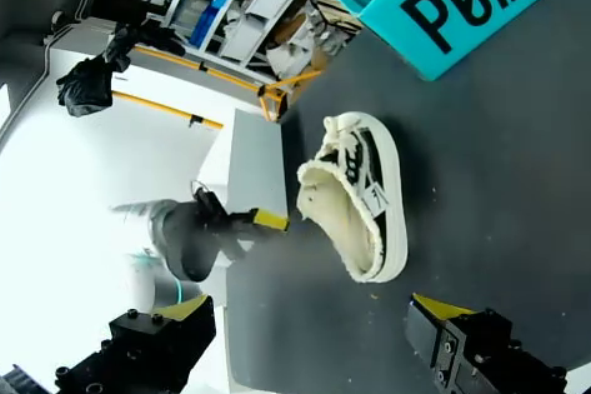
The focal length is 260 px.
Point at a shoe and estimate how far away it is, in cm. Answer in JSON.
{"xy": [351, 191], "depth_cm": 29.0}
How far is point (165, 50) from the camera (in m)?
1.550
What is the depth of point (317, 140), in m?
0.537
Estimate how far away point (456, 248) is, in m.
0.260
